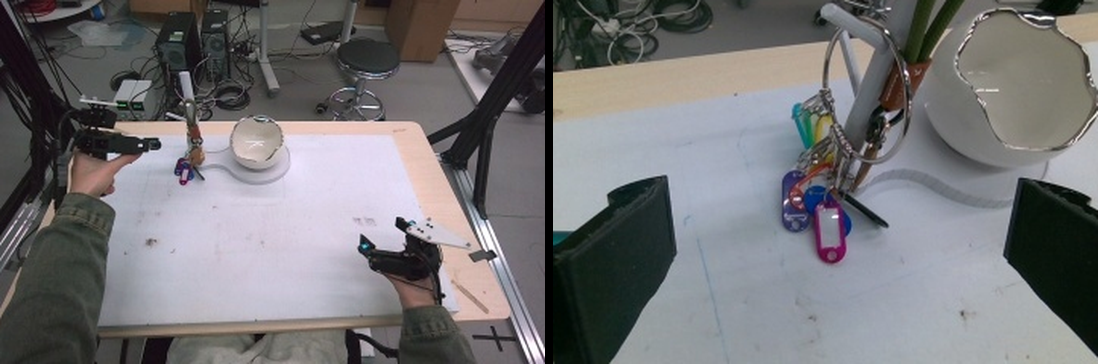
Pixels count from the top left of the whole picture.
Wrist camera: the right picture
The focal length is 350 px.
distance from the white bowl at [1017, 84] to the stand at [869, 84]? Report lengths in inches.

My estimate is 7.8 in.

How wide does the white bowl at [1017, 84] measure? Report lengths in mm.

I'd estimate 136 mm.

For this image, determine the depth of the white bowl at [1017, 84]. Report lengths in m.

Somewhere near 0.328 m.

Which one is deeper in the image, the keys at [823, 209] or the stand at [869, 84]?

The keys.

